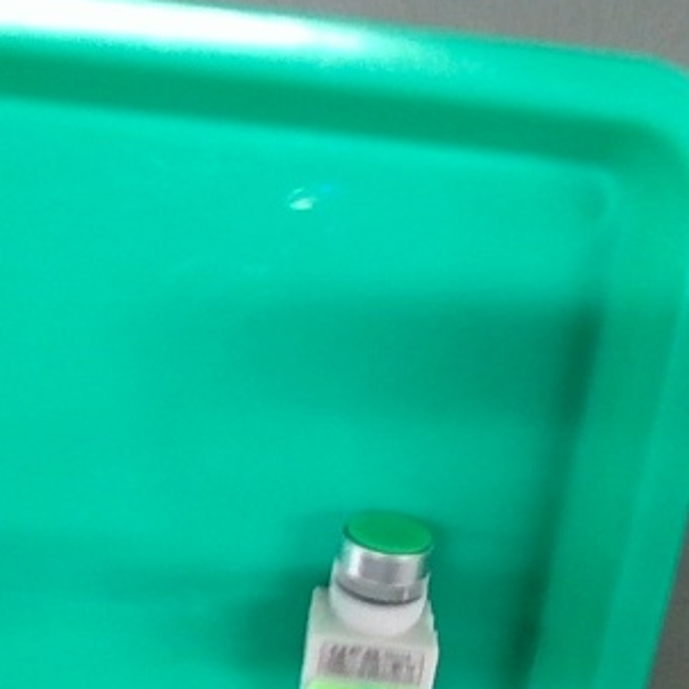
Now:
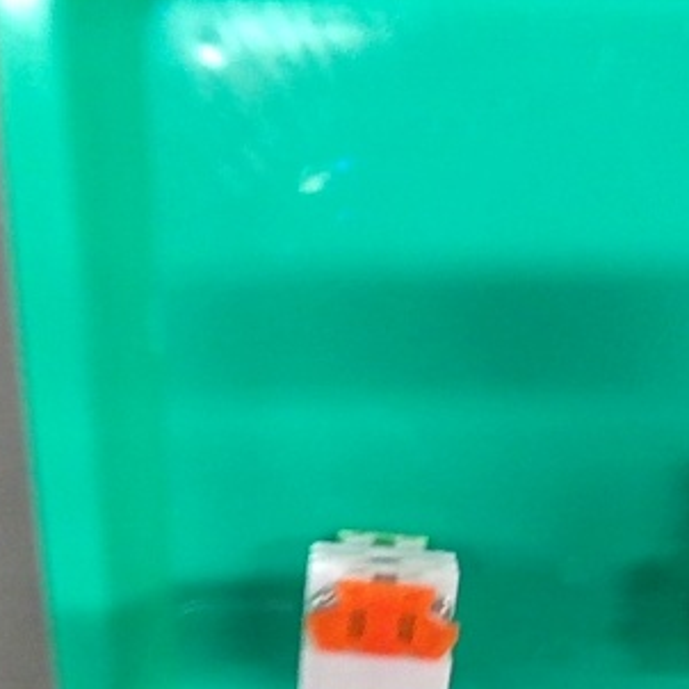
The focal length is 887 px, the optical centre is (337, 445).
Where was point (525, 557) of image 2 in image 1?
[160, 589]
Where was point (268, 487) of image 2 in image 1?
out of view
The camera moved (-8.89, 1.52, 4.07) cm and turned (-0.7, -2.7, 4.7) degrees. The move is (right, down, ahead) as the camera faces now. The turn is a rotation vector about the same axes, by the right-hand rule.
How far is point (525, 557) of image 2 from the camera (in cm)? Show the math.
In image 1: (160, 589)
Lens distortion: small
With the camera's turn undone = (160, 589) rotated by (0.7, 2.7, -4.7) degrees = (215, 589)
Disparity in x = 215 - 525 = -310 px
Pixels from centre = 215 - 337 = -122 px
Depth = (focal length * move right - pixels from centre * move ahead) / disparity = (887 * (-8.89) - (-122) * 4.07) / (-310) = (-7885.43 - (-496.54)) / (-310) = -7388.89 / (-310) = 23.8 cm
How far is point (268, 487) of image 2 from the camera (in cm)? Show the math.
In image 1: out of view, so can't triangulate
Estimated depth ~ 23.2 cm
